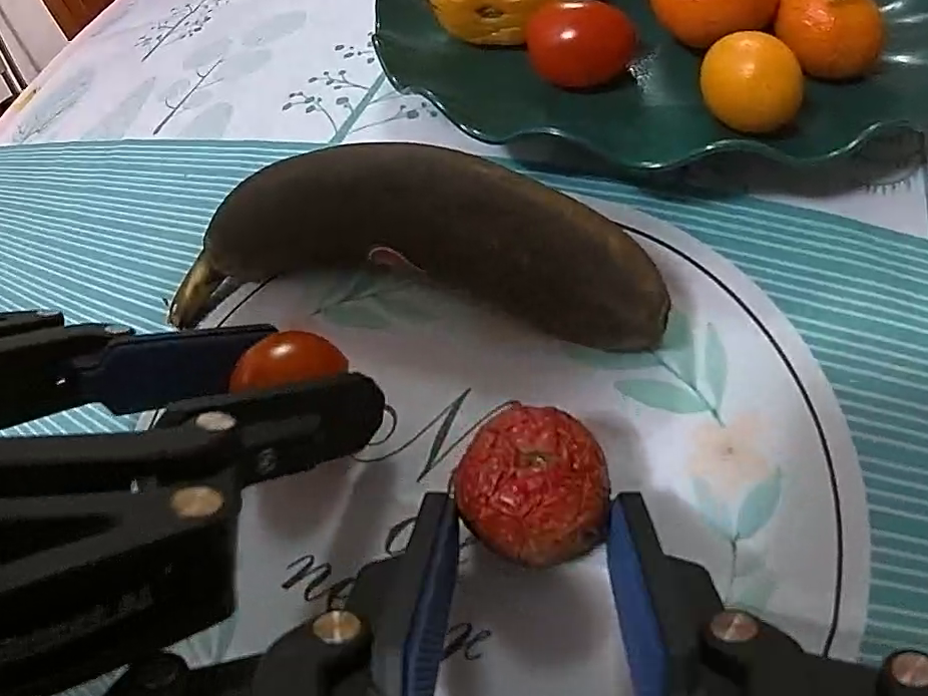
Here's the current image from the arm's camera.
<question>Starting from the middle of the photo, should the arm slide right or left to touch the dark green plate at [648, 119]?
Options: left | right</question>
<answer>right</answer>
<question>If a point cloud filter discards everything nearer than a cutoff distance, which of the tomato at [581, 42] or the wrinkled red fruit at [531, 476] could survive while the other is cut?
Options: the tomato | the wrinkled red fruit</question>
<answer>the tomato</answer>
